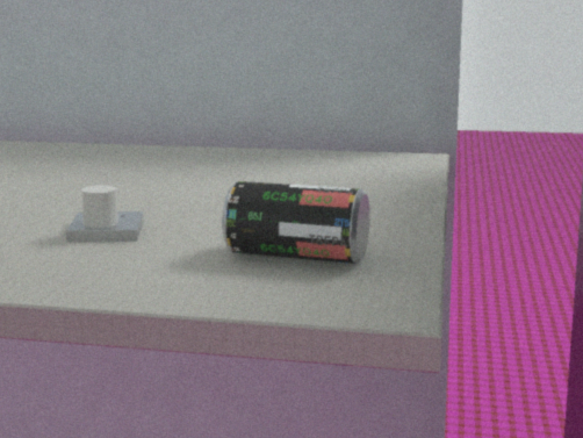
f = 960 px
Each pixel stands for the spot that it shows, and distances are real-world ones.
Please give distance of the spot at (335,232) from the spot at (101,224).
242 mm
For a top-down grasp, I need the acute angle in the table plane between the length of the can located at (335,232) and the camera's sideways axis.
16°
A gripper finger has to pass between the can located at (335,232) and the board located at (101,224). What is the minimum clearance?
99 mm
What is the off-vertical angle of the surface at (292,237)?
10°
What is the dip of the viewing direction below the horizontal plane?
15°
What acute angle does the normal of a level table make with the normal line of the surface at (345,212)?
54°
